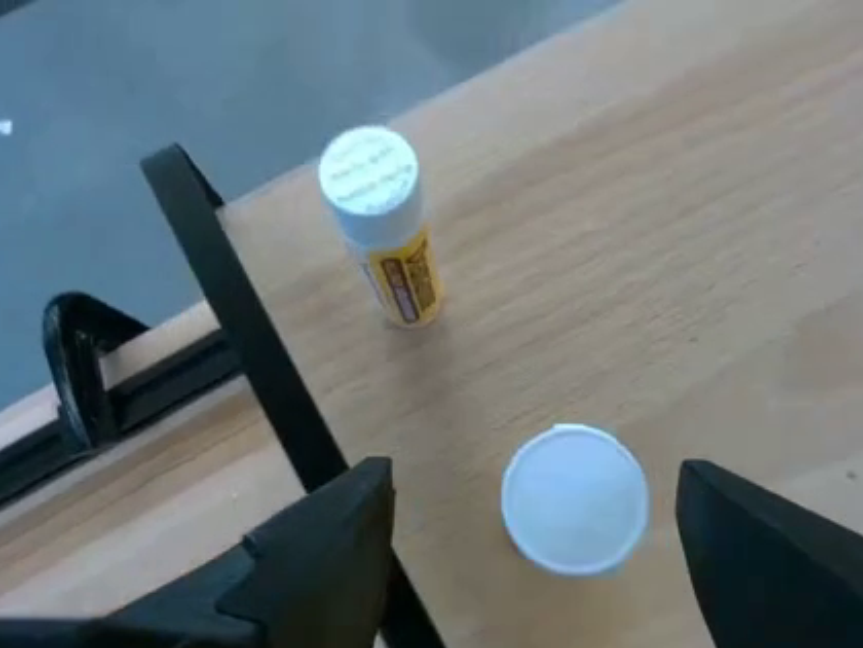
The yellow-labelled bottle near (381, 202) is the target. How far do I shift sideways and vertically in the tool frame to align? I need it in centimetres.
left: 3.0 / up: 4.4
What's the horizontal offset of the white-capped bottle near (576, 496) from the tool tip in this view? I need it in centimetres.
right: 0.5
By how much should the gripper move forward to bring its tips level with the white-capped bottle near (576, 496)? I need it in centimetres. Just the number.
0.7
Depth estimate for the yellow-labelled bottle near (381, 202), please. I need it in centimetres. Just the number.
12.0
